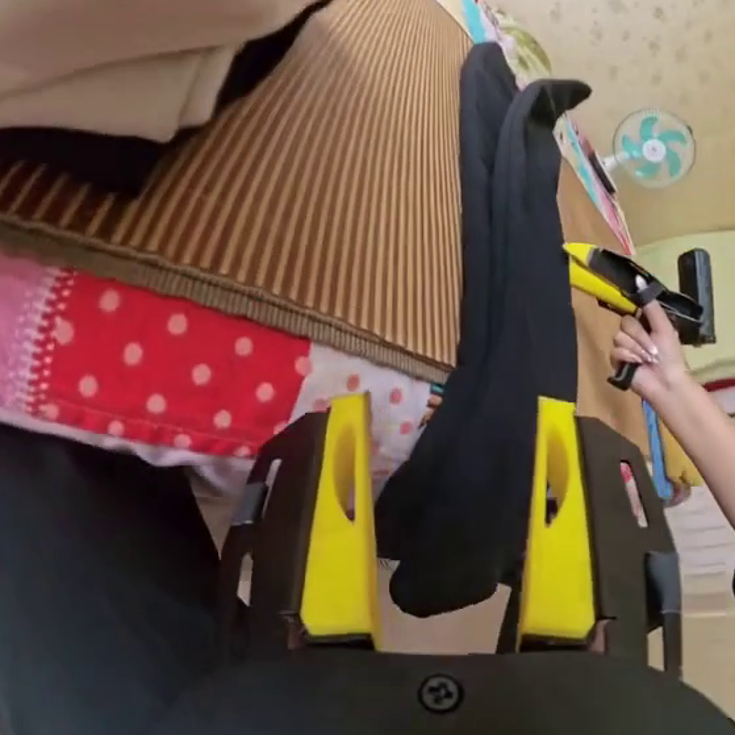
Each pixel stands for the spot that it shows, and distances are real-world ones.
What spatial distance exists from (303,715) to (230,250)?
0.690 feet

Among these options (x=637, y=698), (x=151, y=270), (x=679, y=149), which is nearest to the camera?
(x=637, y=698)

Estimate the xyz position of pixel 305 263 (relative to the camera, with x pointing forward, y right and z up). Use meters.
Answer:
(0.233, -0.040, 0.065)

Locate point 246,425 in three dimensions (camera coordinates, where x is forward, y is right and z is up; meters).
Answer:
(0.213, -0.071, -0.032)

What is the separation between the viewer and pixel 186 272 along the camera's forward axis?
0.186 metres

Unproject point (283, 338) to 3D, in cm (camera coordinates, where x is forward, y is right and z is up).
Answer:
(21.8, -4.9, 1.7)

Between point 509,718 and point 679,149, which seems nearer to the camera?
point 509,718

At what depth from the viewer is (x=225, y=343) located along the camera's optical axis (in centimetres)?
19.9

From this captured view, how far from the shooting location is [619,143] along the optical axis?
3.930 ft

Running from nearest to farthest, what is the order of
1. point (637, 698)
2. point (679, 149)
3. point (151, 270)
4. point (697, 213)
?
1. point (637, 698)
2. point (151, 270)
3. point (679, 149)
4. point (697, 213)

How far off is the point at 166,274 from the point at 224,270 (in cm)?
3.2

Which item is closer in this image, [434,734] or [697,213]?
[434,734]

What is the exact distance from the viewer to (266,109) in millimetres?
241

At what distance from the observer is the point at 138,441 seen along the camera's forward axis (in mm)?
185

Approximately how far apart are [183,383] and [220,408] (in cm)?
2.5

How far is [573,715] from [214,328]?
20.9 cm

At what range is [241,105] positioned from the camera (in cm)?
22.9

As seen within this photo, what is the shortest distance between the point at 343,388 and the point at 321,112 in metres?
0.225

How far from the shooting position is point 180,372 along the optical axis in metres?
0.187

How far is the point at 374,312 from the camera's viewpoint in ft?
0.849

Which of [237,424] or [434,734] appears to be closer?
[434,734]

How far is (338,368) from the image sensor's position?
9.35 inches

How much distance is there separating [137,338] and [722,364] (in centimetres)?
257.0
